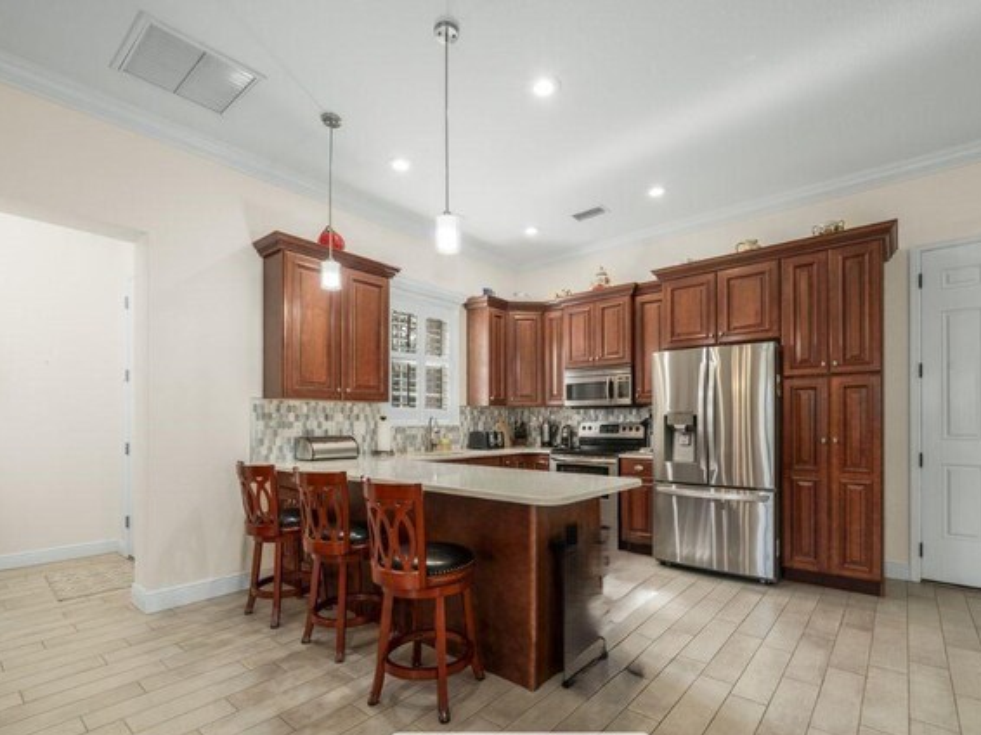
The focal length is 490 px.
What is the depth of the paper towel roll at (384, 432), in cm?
463.3
